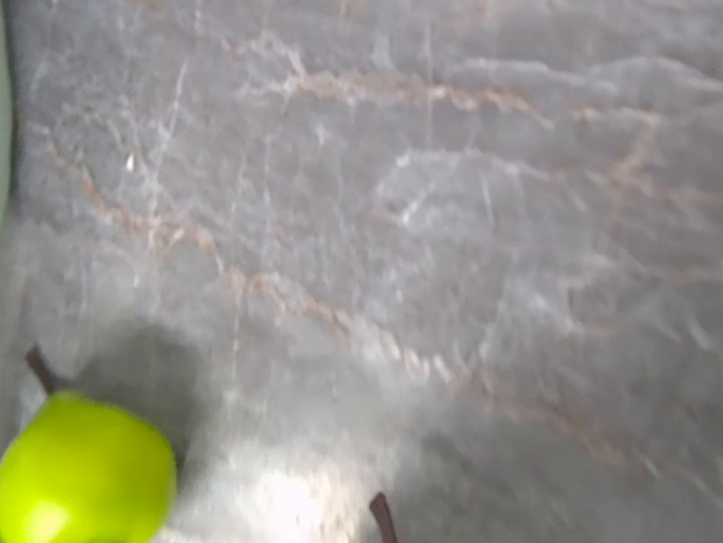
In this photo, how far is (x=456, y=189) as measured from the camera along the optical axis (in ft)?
0.334

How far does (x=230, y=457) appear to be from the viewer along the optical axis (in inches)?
4.66

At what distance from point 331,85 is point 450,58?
2.1cm

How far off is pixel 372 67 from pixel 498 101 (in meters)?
0.022

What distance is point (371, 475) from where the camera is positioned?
4.28 inches

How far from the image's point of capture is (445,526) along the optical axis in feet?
0.343

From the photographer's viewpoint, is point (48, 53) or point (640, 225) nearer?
point (640, 225)

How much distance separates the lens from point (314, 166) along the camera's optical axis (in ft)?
0.360

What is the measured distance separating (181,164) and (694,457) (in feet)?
0.334

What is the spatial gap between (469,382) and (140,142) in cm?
7.6

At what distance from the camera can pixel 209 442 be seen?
0.120 m

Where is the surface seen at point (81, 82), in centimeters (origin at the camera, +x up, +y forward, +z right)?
(3.4, 12.5, -5.5)

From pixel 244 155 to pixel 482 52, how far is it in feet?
0.147

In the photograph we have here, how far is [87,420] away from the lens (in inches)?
4.20

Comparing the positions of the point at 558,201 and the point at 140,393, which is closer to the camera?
the point at 558,201

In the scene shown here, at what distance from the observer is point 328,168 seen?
109 millimetres

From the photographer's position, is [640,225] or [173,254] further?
[173,254]

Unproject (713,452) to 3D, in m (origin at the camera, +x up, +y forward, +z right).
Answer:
(-0.026, 0.090, 0.055)

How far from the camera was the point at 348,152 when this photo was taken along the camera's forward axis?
0.108 meters

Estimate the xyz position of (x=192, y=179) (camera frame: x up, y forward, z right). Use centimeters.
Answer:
(1.6, 11.8, -3.2)

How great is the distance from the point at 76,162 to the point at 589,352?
0.344 ft
